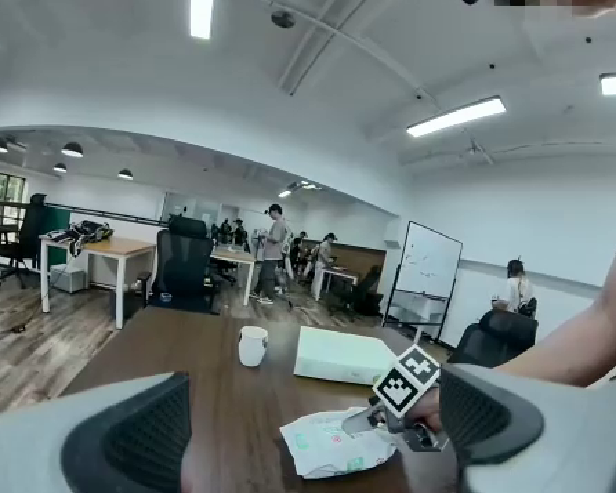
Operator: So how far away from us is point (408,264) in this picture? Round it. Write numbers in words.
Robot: two hundred fifty-six centimetres
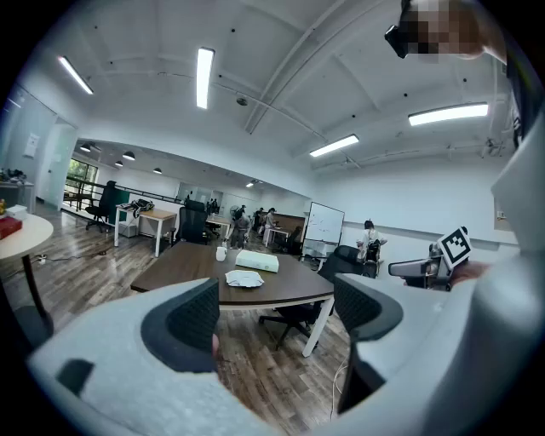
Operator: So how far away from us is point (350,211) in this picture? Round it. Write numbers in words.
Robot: three hundred thirty-eight centimetres
